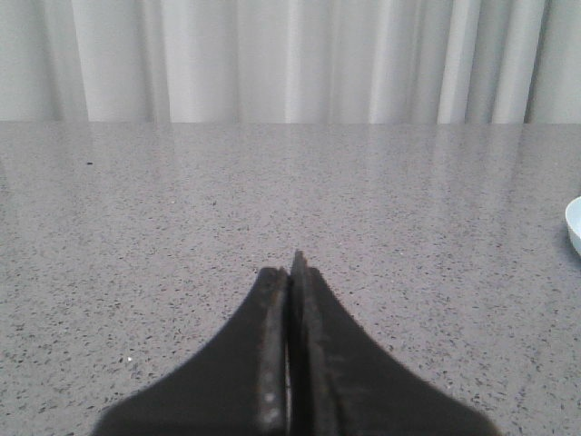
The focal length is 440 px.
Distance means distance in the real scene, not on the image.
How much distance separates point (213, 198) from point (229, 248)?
0.328 ft

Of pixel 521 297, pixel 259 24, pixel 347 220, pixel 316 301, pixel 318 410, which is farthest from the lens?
pixel 259 24

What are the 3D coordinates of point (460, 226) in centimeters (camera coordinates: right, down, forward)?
(13.5, 2.3, 35.5)

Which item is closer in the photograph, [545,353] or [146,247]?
[545,353]

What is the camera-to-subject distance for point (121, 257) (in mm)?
313

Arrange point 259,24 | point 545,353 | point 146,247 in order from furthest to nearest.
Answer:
point 259,24, point 146,247, point 545,353

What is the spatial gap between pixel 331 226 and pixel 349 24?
41.6cm

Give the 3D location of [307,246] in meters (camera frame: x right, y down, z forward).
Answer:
(0.012, 0.036, 0.326)

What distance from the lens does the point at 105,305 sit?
0.262 metres

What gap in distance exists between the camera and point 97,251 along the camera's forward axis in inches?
12.67

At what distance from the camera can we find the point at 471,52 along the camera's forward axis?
0.655 meters

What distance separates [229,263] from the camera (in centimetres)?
30.4

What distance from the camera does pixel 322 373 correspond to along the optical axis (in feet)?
0.226

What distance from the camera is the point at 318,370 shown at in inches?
2.81

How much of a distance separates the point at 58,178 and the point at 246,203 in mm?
211

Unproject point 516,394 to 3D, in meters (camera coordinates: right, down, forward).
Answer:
(0.101, 0.088, 0.201)

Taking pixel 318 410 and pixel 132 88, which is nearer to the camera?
pixel 318 410

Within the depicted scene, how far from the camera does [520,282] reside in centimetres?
28.2

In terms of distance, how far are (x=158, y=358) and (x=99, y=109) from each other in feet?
1.848

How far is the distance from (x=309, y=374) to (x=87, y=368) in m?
0.180

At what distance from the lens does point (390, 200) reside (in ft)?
1.332

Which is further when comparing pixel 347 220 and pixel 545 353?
pixel 347 220

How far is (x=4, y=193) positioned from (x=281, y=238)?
11.12 inches
